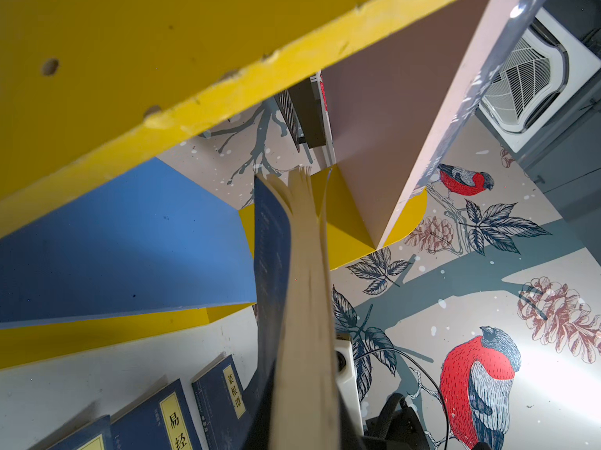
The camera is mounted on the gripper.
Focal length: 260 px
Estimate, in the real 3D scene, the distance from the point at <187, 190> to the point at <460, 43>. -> roughly 400 mm
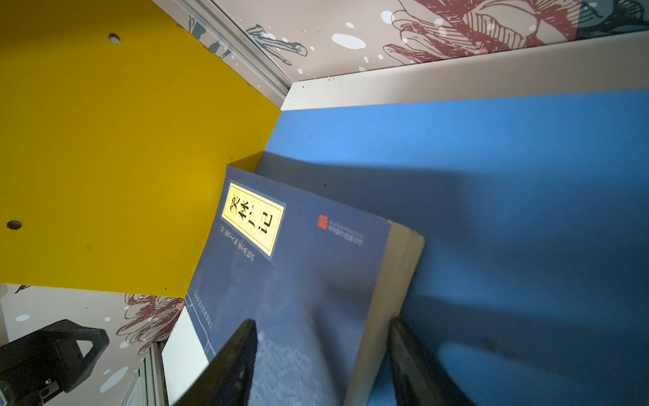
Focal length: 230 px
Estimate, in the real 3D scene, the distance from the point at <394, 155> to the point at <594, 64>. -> roughly 244 mm
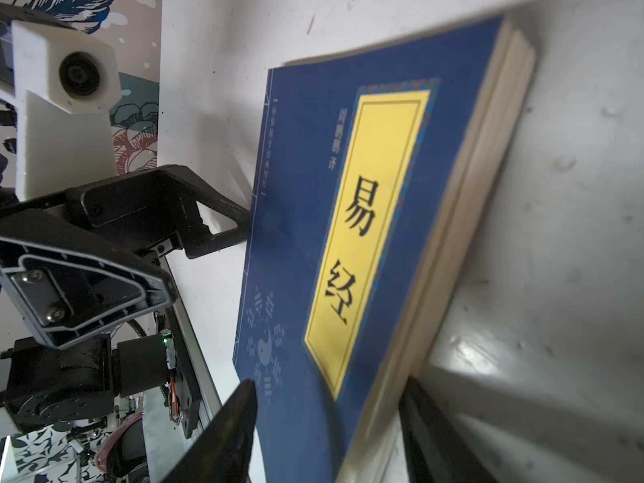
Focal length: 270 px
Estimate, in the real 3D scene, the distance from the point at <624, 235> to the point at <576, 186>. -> roughly 13 mm
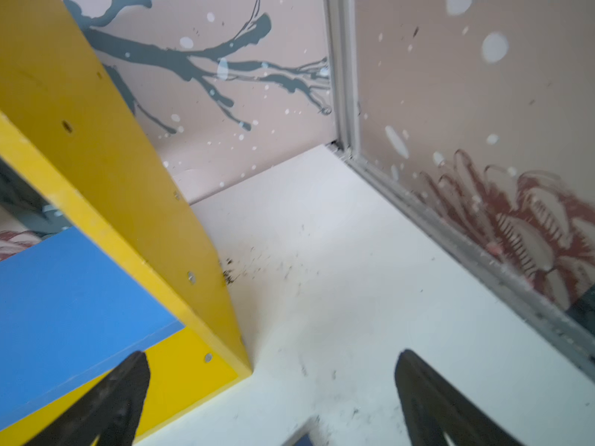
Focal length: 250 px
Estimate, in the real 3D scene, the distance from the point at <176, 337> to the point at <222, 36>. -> roughly 430 mm
